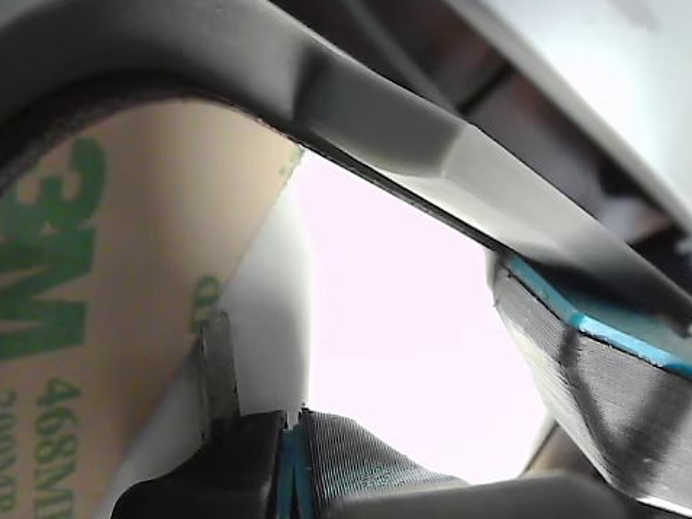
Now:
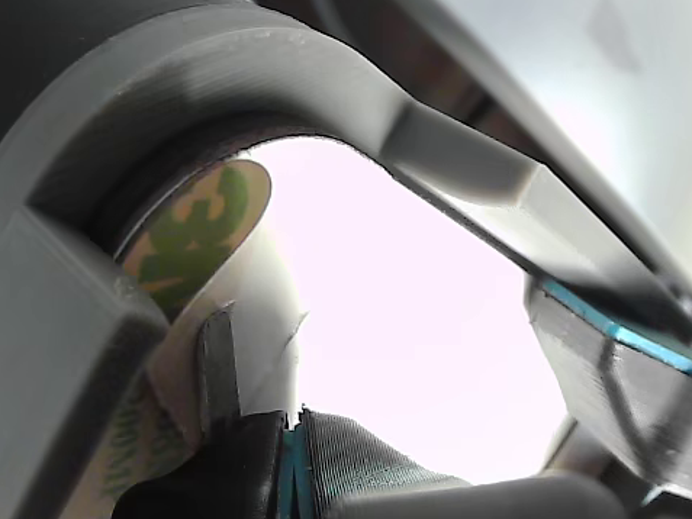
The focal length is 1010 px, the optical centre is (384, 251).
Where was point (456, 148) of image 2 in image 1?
[378, 109]
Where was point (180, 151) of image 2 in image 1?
[33, 121]
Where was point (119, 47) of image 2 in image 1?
out of view
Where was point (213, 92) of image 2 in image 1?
[75, 51]
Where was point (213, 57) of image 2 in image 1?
[71, 12]
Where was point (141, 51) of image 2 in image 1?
out of view
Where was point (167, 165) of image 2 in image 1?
[17, 138]
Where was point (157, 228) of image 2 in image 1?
out of view
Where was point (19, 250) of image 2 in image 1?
out of view
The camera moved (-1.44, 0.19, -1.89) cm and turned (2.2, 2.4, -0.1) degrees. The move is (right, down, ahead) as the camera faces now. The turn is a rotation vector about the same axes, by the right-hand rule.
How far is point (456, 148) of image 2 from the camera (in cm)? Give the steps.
Match in image 1: (378, 109)
Lens distortion: small
Corrected for the turn = (378, 109) rotated by (-2.2, -2.4, 0.1) degrees = (336, 148)
Disparity in x = 336 - 456 = -120 px
Pixels from centre = 336 - 384 = -48 px
Depth = (focal length * move right - pixels from centre * move ahead) / disparity = (1010 * (-1.44) - (-48) * (-1.89)) / (-120) = (-1454.4 - 90.72) / (-120) = -1545.12 / (-120) = 12.9 cm
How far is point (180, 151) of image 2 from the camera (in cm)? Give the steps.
Match in image 1: (33, 121)
Lens distortion: too large to triangulate
Depth ~ 10.6 cm
